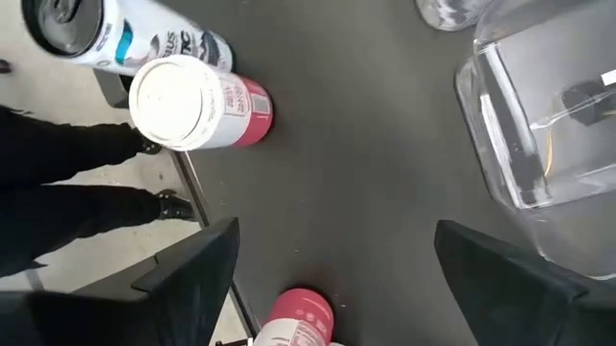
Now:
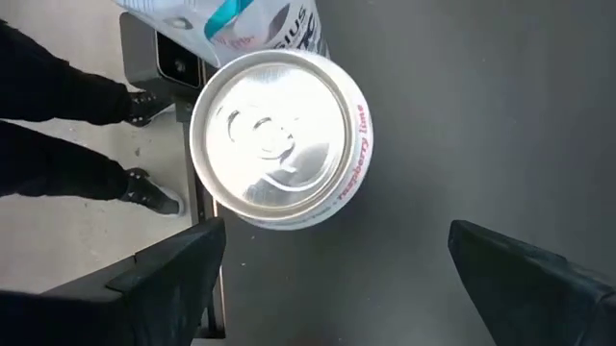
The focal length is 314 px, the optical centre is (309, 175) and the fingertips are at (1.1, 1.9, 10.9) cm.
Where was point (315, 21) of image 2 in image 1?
[188, 34]
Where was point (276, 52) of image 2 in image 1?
[155, 61]
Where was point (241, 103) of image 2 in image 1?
[151, 91]
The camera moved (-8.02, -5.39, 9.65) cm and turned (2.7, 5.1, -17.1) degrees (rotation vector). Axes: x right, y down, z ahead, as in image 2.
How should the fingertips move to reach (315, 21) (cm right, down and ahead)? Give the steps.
Match in image 1: (188, 34)
Lens distortion: small
Without the rotation = (188, 34) rotated by (-2.7, -5.1, 17.1) degrees = (204, 14)
Disparity in x = 204 - 315 = -111 px
Pixels from centre = 204 - 309 = -105 px
Depth = (focal length · move right - pixels from centre · move ahead) / disparity = (314 · (-8.02) - (-105) · 9.65) / (-111) = (-2518.28 - (-1013.25)) / (-111) = -1505.03 / (-111) = 13.6 cm
Right of the camera = (x - centre x) · depth / focal length = (315 - 309) · 13.6 / 314 = 0.3 cm
Down from the camera = (y - centre y) · depth / focal length = (21 - 175) · 13.6 / 314 = -6.7 cm
From the fingertips = (right, down, depth) - fingertips = (0.3, -6.7, 13.6) - (1.1, 1.9, 10.9) = (-0.8, -8.6, 2.7) cm
If I closed now, would that point be between the fingertips? no
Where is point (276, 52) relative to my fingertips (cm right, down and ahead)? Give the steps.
Match in image 1: (155, 61)
Lens distortion: small
Without the rotation = (155, 61) rotated by (-2.7, -5.1, 17.1) degrees = (163, 28)
Disparity in x = 163 - 276 = -113 px
Pixels from centre = 163 - 309 = -146 px
Depth = (focal length · move right - pixels from centre · move ahead) / disparity = (314 · (-8.02) - (-146) · 9.65) / (-113) = (-2518.28 - (-1408.9)) / (-113) = -1109.38 / (-113) = 9.8 cm
Right of the camera = (x - centre x) · depth / focal length = (276 - 309) · 9.8 / 314 = -1.0 cm
Down from the camera = (y - centre y) · depth / focal length = (52 - 175) · 9.8 / 314 = -3.8 cm
From the fingertips = (right, down, depth) - fingertips = (-1.0, -3.8, 9.8) - (1.1, 1.9, 10.9) = (-2.1, -5.7, -1.1) cm
If I closed now, would that point be between the fingertips? no
